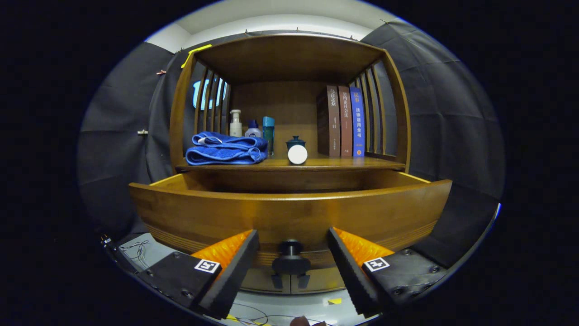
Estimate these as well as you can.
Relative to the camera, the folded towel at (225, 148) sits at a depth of 28.6 cm.
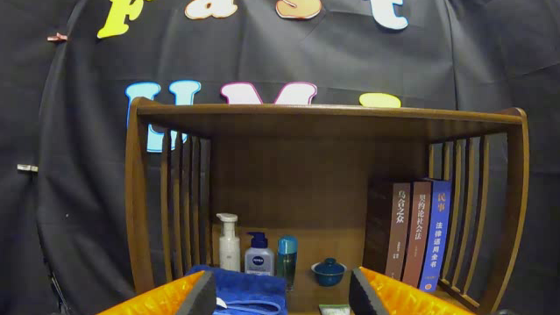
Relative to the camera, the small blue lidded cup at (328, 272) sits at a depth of 53.7 cm.
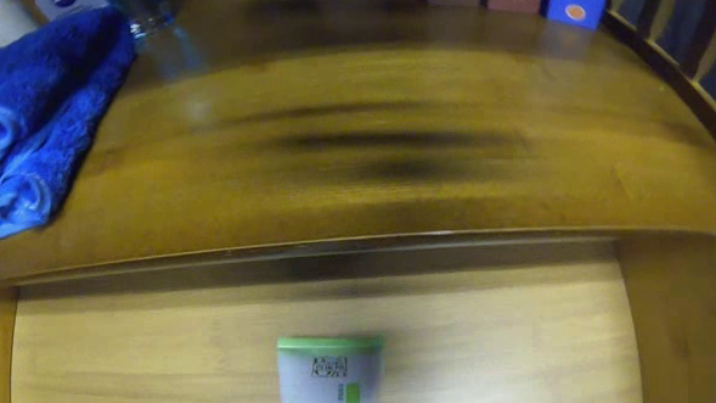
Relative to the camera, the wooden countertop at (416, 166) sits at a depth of 14.8 cm.
